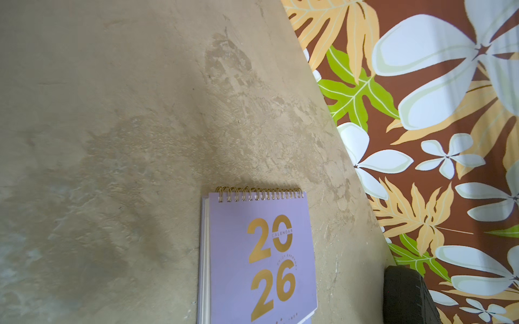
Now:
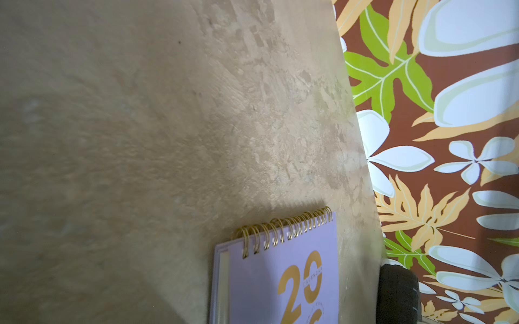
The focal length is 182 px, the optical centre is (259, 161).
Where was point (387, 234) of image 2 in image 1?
[392, 239]
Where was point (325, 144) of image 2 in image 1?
[301, 147]
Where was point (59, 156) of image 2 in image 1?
[142, 141]
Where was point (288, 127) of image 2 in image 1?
[265, 133]
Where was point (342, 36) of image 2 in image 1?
[316, 69]
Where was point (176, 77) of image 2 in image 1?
[191, 106]
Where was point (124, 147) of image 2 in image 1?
[167, 139]
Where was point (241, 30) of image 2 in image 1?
[228, 78]
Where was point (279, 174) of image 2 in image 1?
[259, 164]
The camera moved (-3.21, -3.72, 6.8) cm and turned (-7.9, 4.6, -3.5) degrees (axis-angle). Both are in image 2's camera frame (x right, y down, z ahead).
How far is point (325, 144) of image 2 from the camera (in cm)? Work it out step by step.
Match in image 1: (301, 147)
Lens distortion: small
Without the rotation = (301, 147) rotated by (7.9, -4.6, 3.5) degrees = (288, 124)
Parallax in x = 288 - 325 = -37 px
Pixels from centre = 288 - 259 = 29 px
Depth = (focal length · move right - pixels from centre · move ahead) / parallax = (182 · (-3.21) - 29 · 6.8) / (-37) = (-584.22 - 197.2) / (-37) = -781.42 / (-37) = 21.1 cm
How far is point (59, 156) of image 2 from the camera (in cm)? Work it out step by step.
Match in image 1: (142, 141)
Lens distortion: small
Without the rotation = (142, 141) rotated by (7.9, -4.6, 3.5) degrees = (119, 105)
Parallax in x = 119 - 59 = 60 px
Pixels from centre = 119 - 259 = -140 px
Depth = (focal length · move right - pixels from centre · move ahead) / parallax = (182 · (-3.21) - (-140) · 6.8) / 60 = (-584.22 - (-952)) / 60 = 367.78 / 60 = 6.1 cm
